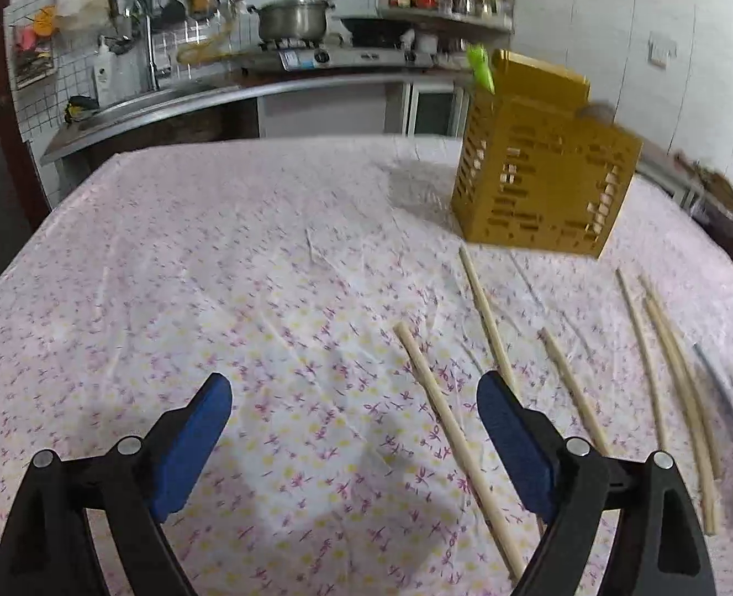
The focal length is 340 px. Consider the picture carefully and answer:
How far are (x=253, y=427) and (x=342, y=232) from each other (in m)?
0.17

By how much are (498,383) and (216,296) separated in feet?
0.59

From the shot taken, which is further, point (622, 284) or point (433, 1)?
point (433, 1)

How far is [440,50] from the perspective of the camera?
5.038 ft

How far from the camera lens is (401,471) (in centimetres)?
14.4

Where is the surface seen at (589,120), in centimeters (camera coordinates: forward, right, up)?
(19.5, 17.5, 13.4)

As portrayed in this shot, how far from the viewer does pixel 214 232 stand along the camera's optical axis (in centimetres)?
26.0

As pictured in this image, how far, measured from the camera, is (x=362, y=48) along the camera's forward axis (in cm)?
96.5

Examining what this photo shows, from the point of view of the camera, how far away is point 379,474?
0.14 m

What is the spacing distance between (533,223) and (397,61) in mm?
1144

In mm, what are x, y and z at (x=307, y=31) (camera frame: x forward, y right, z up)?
(884, -190, 899)

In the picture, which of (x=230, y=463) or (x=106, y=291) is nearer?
(x=230, y=463)

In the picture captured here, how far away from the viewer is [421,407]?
0.17 m

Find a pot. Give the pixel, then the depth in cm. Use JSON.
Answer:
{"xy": [295, 17], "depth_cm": 82.5}

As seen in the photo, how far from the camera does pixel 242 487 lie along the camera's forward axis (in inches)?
5.09

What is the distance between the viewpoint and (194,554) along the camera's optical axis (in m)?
0.10

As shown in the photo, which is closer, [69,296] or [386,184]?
[69,296]

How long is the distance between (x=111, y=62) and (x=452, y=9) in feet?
5.18

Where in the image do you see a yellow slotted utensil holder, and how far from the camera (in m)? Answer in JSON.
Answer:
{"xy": [541, 177], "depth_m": 0.234}
